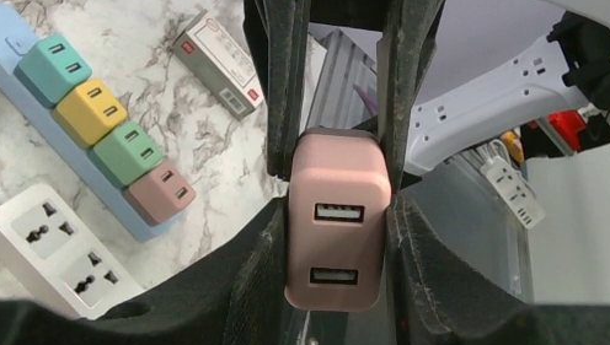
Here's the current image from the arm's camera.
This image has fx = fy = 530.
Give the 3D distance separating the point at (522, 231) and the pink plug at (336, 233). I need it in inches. About 40.8 in.
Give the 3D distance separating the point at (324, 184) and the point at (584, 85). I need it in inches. About 15.5 in.
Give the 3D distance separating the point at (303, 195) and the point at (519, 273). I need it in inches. About 37.6 in.
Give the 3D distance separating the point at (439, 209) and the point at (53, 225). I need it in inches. About 23.9 in.
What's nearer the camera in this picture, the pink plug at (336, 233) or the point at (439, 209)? The pink plug at (336, 233).
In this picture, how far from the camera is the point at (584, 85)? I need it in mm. About 436 mm.
